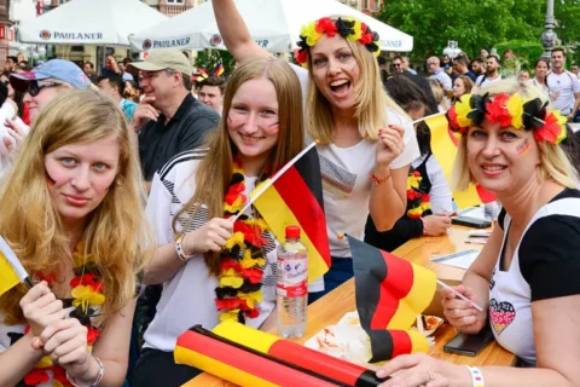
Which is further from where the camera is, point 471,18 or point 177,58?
point 471,18

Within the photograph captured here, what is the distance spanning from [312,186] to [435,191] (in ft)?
6.53

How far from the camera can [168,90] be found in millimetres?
5530

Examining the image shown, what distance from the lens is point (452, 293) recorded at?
284cm

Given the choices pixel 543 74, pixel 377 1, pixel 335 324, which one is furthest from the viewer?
pixel 377 1

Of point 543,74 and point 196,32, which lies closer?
point 196,32

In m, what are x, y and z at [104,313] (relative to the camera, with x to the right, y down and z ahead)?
(-0.65, 0.42, 2.60)

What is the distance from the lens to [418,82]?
18.2 feet

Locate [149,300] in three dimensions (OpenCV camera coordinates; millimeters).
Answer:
(-821, 623, 4302)

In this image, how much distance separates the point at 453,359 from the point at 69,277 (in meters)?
1.39

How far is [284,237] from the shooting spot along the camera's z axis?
10.3 feet

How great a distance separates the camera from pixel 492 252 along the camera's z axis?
302 centimetres

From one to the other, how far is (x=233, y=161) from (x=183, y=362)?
99 centimetres

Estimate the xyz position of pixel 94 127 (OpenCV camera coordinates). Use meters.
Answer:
(-0.67, -0.23, 2.54)

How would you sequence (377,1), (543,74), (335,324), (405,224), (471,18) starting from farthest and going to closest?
(377,1) → (471,18) → (543,74) → (405,224) → (335,324)

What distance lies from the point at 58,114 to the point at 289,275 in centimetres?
100

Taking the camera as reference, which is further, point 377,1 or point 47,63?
point 377,1

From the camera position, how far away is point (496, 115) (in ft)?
8.19

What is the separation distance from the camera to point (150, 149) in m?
5.47

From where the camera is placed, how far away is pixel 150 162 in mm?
5341

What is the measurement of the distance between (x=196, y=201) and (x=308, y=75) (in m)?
1.00

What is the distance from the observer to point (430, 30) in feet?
169

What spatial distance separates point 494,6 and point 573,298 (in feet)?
172
